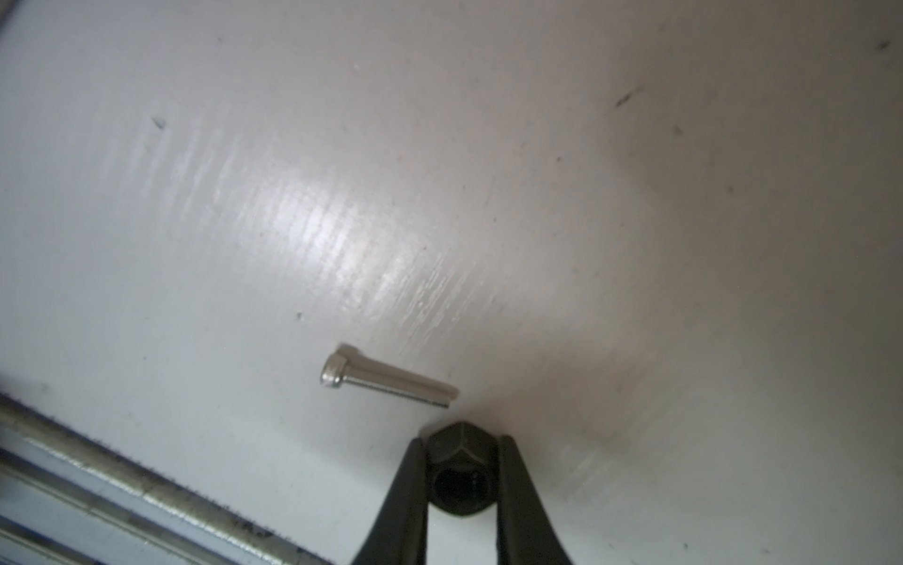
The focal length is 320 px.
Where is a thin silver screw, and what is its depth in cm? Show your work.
Position in the image: (340, 371)
Edge pixels: (323, 367), (448, 406)
Span in the image = sqrt((448 - 323)^2 + (406 - 367)^2) = 131 px
True span ≈ 3.7 cm
Depth = focal length * true span / span in the image = 320 * 3.7 / 131 = 9.0 cm
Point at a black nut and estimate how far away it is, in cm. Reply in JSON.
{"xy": [462, 448], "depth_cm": 8.5}
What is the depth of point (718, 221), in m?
0.08
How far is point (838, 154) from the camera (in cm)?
7.2
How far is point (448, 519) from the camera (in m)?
0.10
